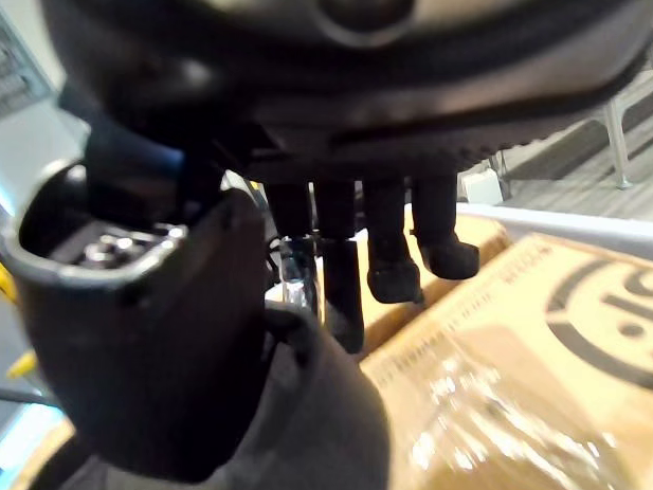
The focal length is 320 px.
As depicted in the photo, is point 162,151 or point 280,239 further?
point 280,239

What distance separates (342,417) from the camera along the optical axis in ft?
0.221

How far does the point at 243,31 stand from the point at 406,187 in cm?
8.5

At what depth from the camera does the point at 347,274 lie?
0.409 feet

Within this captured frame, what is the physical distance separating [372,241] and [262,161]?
6.3cm

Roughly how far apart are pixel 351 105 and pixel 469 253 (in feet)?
0.281

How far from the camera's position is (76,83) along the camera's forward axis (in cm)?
5.0

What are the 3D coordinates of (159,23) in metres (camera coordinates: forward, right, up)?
(0.042, -0.021, 0.028)

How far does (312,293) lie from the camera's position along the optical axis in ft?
0.343

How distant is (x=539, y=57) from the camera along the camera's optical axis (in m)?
0.046

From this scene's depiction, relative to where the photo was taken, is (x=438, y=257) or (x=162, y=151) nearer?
(x=162, y=151)

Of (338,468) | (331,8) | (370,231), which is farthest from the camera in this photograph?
(370,231)

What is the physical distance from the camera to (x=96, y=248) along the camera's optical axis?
0.048 m

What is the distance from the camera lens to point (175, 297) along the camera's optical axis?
48 millimetres

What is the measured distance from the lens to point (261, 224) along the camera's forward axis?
0.068 metres

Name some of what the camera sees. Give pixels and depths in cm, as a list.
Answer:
- dark housing (306,414): 6.0 cm

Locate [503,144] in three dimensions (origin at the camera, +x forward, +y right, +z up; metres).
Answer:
(0.062, 0.035, 0.020)

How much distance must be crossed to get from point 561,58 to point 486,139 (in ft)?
0.052
